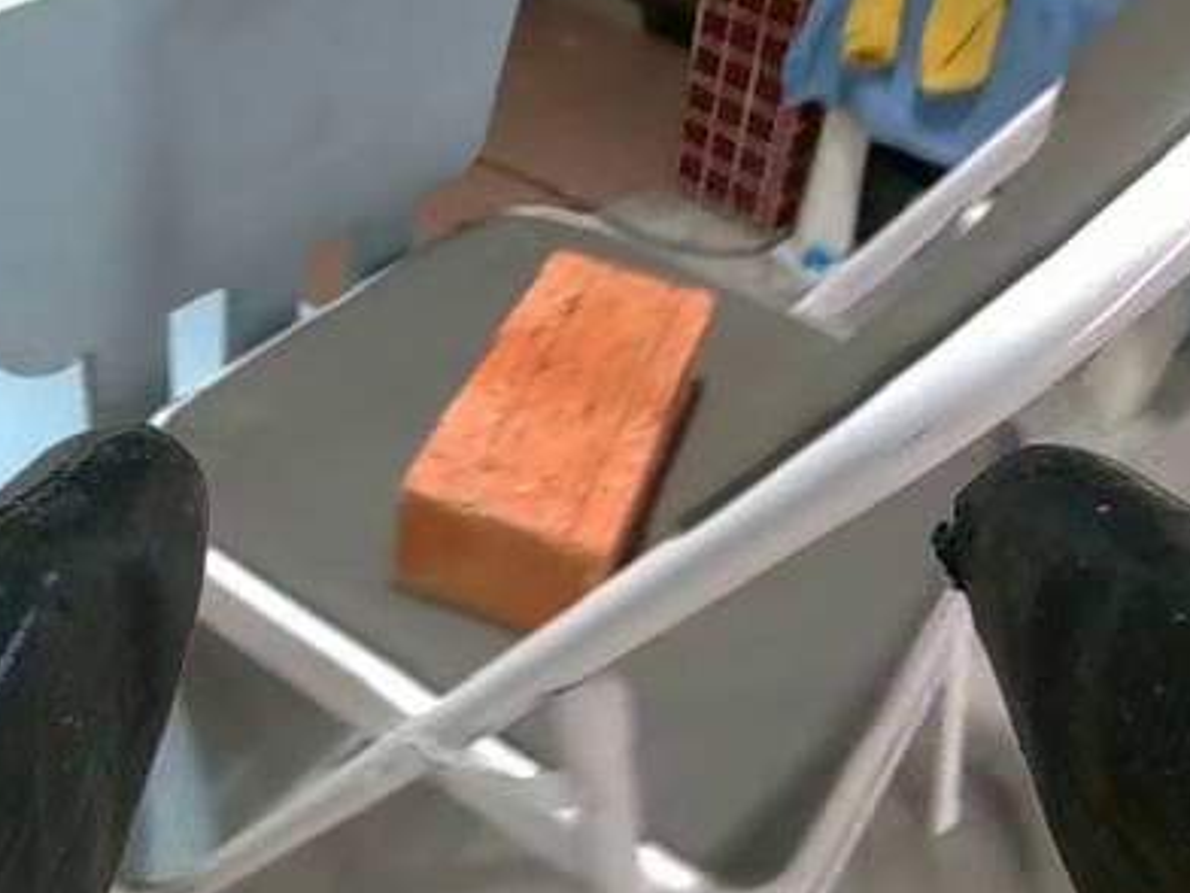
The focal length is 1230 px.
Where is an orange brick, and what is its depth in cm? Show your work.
Pixel: (529, 487)
Edges: (457, 400), (654, 480)
Size in pixels = √((654 − 457)² + (480 − 400)²) = 213 px
True size ≈ 9.8 cm
Depth = focal length × true size / size in pixels = 1230 × 9.8 / 213 = 56.6 cm
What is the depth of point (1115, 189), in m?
0.259
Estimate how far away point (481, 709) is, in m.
0.439
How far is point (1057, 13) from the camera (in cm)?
121.6
